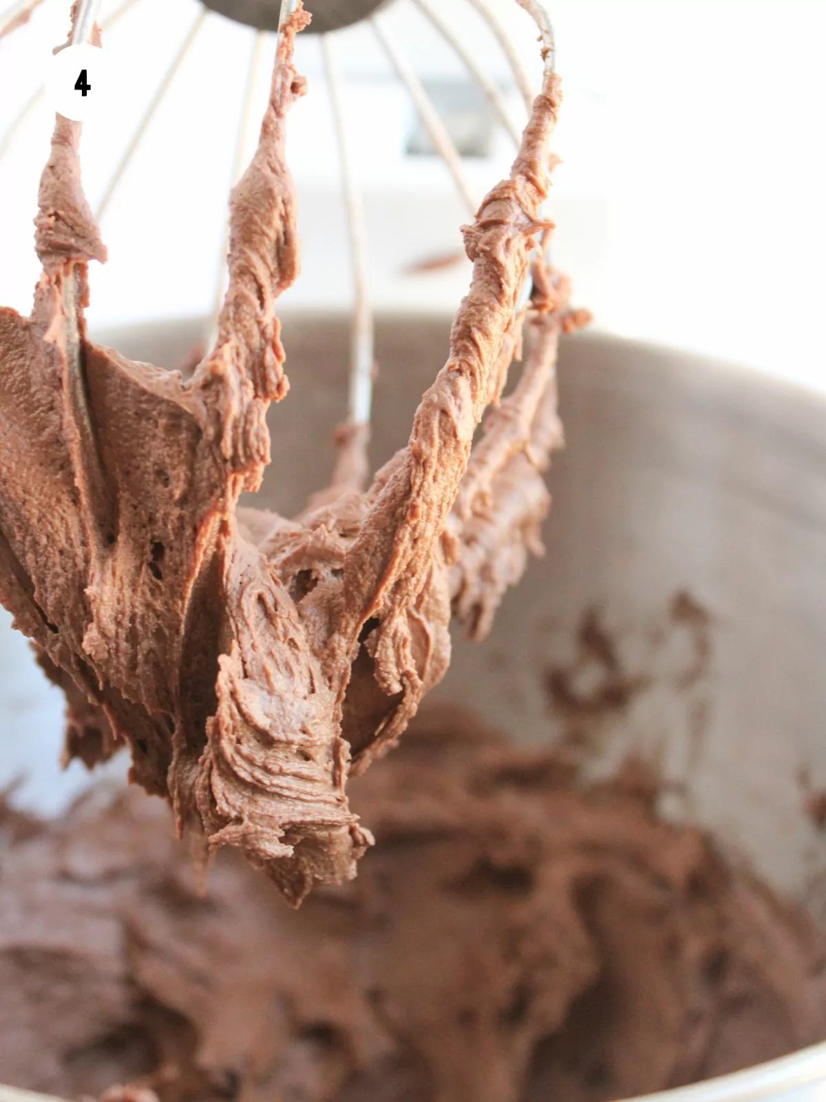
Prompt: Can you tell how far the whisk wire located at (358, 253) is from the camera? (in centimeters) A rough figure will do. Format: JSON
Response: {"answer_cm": 26}

